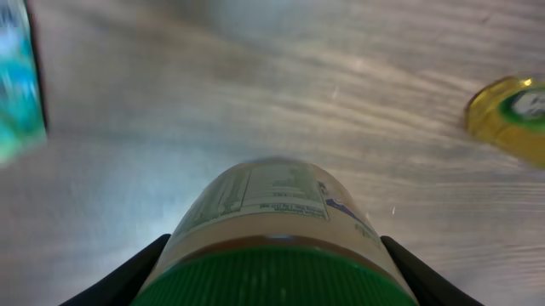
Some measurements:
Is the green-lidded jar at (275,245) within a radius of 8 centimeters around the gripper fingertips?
Yes.
